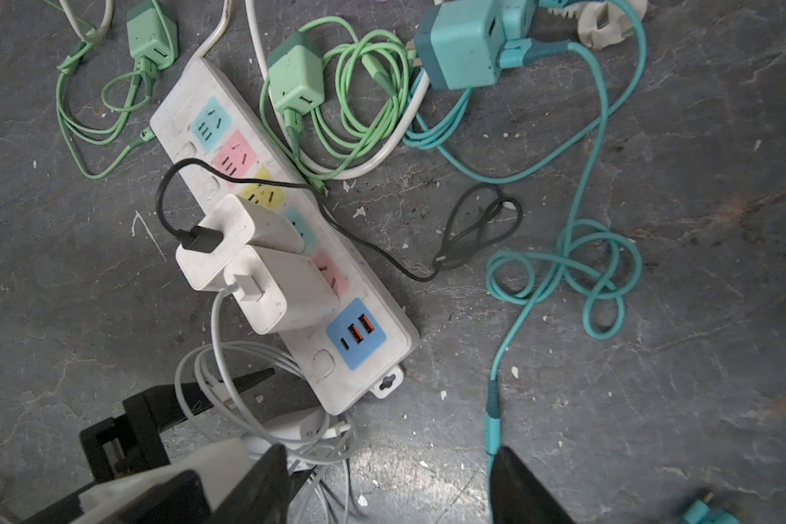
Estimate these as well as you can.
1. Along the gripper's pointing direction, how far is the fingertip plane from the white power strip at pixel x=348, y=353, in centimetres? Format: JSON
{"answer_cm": 11.3}
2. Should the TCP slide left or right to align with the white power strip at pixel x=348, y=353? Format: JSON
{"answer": "left"}
